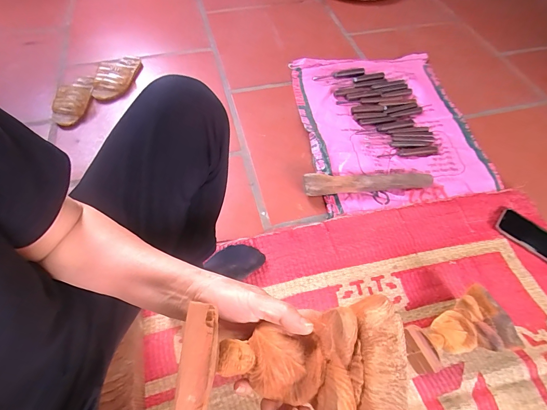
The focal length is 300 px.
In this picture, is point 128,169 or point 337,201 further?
point 337,201

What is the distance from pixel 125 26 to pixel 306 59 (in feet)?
2.782

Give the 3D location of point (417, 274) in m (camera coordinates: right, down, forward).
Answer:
(0.303, 0.147, 0.639)

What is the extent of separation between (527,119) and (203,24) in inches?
42.06

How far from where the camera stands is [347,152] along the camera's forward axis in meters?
0.815

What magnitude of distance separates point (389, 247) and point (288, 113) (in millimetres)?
483

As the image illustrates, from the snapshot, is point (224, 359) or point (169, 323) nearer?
point (224, 359)

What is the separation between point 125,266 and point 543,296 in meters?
0.790

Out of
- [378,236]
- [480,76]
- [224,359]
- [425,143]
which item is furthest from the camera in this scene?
[480,76]

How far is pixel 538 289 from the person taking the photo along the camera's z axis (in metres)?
0.636

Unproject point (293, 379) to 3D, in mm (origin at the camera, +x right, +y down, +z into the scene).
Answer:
(18, 153, 266)

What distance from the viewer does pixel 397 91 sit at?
3.076ft

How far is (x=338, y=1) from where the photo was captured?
1.178m

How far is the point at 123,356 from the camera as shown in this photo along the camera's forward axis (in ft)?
1.673

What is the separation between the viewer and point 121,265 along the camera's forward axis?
12.60 inches

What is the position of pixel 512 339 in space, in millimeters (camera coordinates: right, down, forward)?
(405, 227, 513)

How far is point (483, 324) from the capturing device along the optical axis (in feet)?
1.754

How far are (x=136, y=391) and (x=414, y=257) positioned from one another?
23.38 inches

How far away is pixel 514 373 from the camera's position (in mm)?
556

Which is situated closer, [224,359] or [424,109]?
[224,359]

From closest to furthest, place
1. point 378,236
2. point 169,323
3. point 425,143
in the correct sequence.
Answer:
1. point 169,323
2. point 378,236
3. point 425,143

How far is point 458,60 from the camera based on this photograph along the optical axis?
110.8cm

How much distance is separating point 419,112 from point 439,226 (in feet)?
1.234
